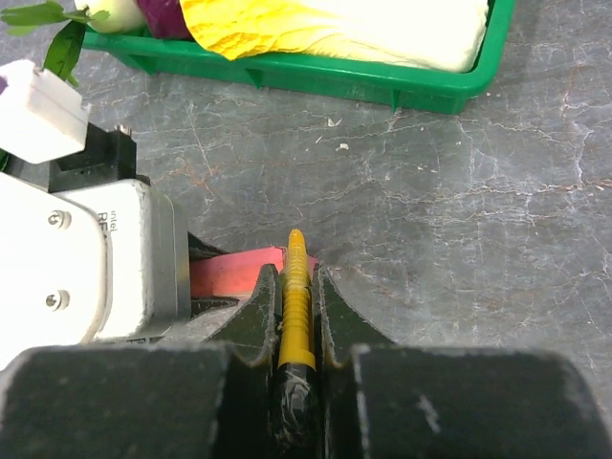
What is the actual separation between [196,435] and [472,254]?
0.27m

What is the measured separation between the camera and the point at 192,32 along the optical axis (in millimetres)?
251

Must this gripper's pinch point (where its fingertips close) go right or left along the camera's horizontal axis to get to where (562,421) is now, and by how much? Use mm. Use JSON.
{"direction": "right", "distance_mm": 24}

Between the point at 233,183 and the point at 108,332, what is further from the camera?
the point at 233,183

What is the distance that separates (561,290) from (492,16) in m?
0.18

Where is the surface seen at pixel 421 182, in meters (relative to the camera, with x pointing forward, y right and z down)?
(0.287, 0.090, -0.037)

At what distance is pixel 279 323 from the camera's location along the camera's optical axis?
99 mm

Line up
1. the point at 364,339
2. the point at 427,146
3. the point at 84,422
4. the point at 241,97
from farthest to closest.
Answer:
1. the point at 241,97
2. the point at 427,146
3. the point at 364,339
4. the point at 84,422

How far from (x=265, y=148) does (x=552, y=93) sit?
0.23m

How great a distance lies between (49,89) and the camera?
0.284 feet

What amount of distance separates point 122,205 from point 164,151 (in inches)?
11.41

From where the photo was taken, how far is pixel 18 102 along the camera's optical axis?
81 millimetres

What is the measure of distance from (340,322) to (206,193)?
27.3cm

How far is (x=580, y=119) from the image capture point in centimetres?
26.4

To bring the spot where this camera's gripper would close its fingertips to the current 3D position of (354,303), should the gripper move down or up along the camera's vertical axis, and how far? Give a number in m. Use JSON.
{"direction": "down", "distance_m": 0.037}

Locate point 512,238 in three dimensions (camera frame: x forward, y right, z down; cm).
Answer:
(26.1, 14.6, 0.6)

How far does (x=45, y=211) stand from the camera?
0.310ft

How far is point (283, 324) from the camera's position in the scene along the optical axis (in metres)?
0.10

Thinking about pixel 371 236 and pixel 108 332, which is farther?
pixel 371 236

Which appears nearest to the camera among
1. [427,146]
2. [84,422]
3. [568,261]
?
[84,422]

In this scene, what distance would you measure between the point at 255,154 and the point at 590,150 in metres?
0.26

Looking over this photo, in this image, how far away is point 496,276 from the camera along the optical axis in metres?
0.26

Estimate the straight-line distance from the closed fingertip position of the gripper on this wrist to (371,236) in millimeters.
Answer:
150

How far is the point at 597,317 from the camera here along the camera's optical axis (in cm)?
23.8

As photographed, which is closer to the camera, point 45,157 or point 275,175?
point 45,157

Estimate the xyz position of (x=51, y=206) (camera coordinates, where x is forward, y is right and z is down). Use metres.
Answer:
(0.095, -0.065, -0.006)

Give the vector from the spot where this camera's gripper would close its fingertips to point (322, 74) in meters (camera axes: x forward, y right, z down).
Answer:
(0.116, 0.015, -0.129)
